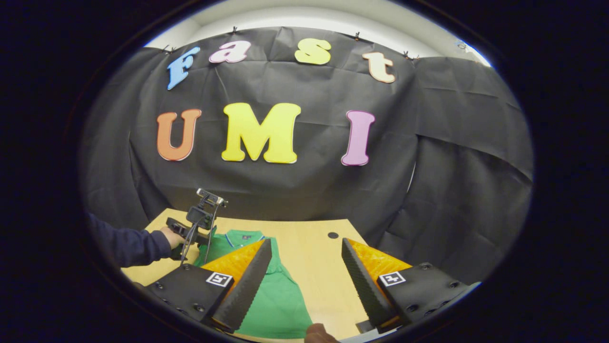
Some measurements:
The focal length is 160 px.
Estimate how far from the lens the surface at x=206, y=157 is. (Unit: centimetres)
approximately 61.3cm

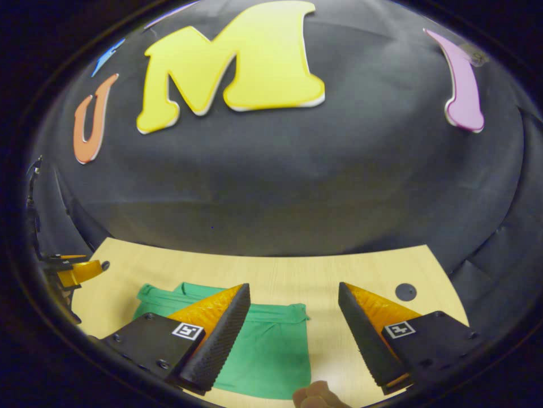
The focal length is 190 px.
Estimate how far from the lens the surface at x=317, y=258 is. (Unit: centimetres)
approximately 40.1cm

